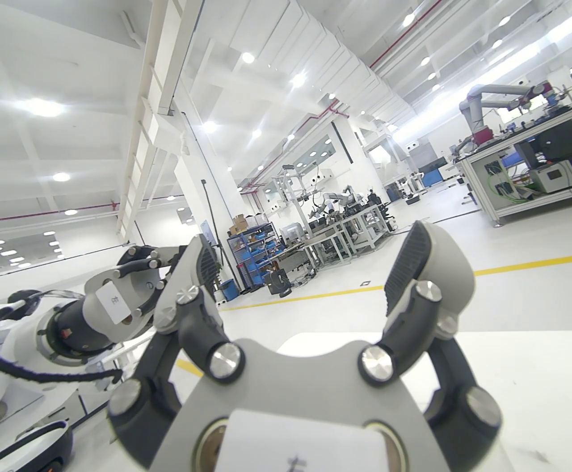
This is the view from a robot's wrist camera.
camera-to-spot at pixel column 225, row 97 distance: 3.9 m
distant one of the spot at pixel column 260, row 233, the spot at pixel column 97, row 94: the spot at pixel column 260, row 233
the spot at pixel column 268, row 252 z-depth: 4.7 m
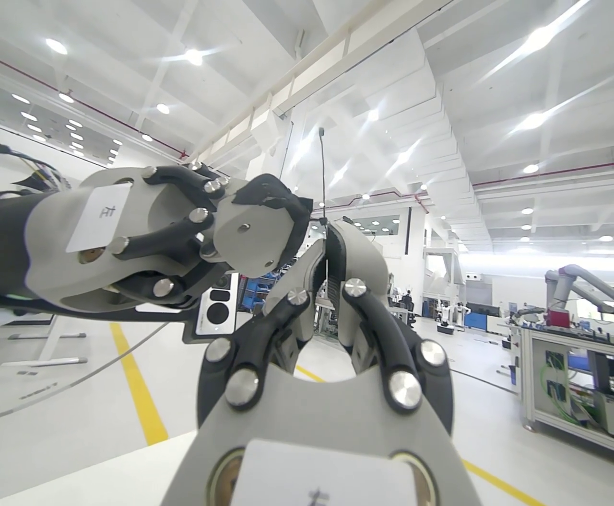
camera-to-spot at pixel column 213, row 95 distance: 4.1 m
distant one of the spot at pixel column 347, row 187, the spot at pixel column 571, row 135: the spot at pixel column 347, row 187
the spot at pixel column 337, row 22 z-depth: 2.5 m
